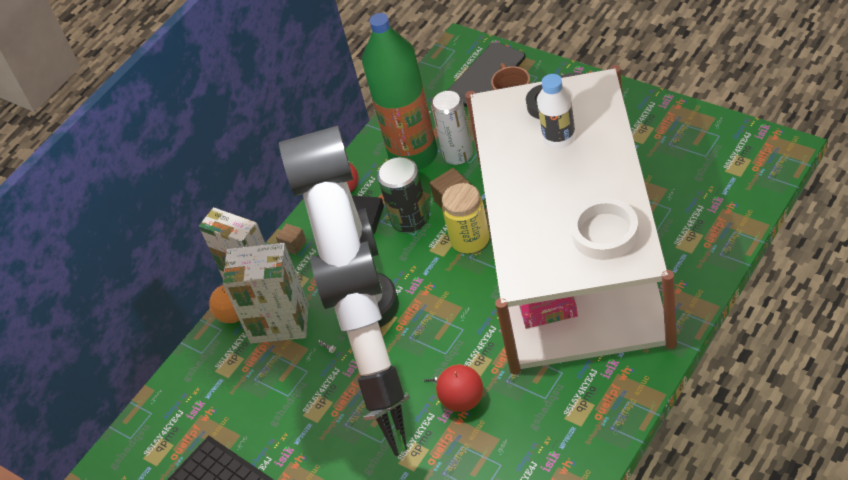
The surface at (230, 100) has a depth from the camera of 2.6 meters.
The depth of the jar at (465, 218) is 2.1 meters.
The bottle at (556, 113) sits 2.0 meters from the camera.
